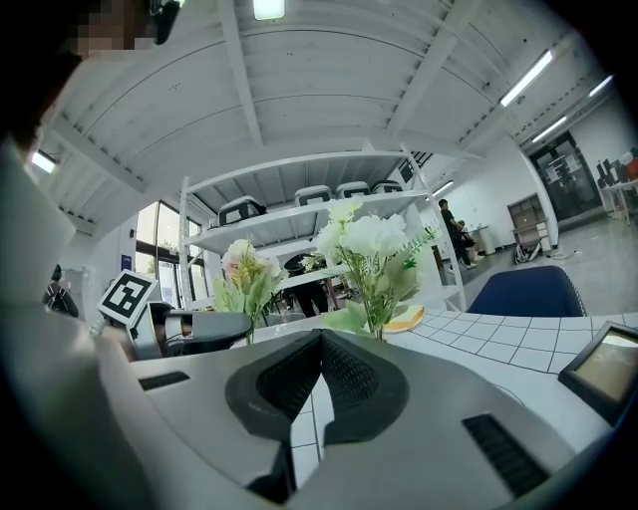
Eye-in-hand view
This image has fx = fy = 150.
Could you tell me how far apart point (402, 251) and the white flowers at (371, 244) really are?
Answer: 38 millimeters
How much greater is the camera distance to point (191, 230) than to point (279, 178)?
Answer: 3795 millimeters
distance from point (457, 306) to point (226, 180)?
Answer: 2207 millimeters
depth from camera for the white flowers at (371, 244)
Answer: 177 millimeters
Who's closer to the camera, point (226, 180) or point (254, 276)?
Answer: point (254, 276)
